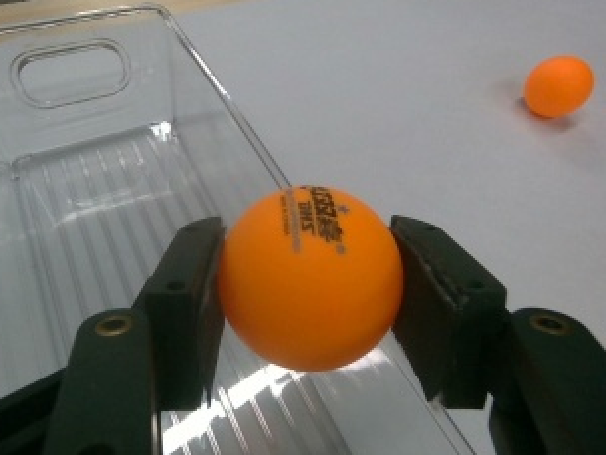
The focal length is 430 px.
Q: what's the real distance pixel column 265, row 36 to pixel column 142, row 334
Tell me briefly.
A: Close to 12.3 inches.
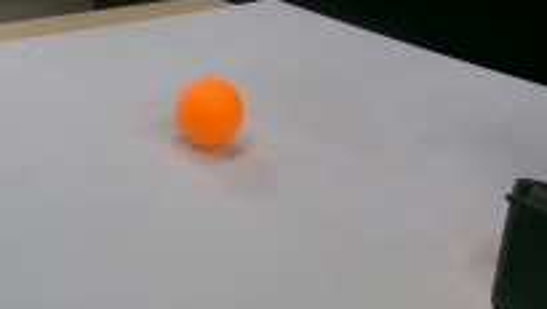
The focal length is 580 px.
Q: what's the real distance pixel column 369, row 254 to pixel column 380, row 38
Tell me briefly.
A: Close to 14.9 inches.
